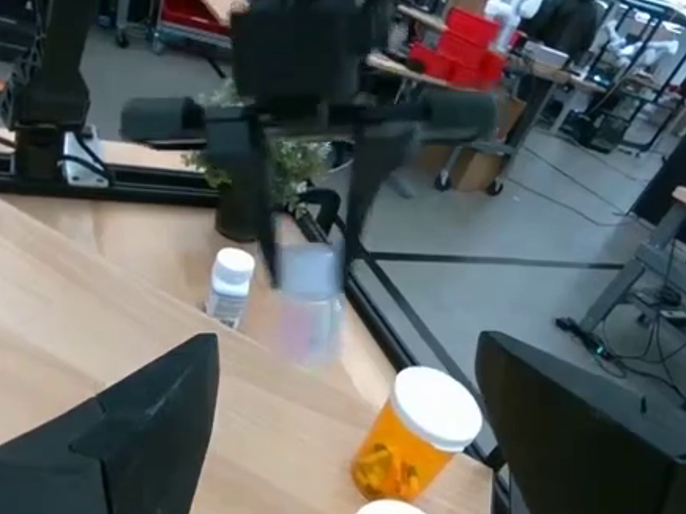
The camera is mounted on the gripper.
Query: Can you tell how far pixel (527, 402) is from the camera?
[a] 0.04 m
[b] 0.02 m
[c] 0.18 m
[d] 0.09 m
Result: d
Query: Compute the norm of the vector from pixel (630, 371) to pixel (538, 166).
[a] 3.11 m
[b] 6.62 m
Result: a
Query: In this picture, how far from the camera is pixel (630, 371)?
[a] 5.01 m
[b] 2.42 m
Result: b
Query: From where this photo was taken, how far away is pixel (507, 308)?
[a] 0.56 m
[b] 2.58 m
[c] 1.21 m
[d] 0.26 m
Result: b
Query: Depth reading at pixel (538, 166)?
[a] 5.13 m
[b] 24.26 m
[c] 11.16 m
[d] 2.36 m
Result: a
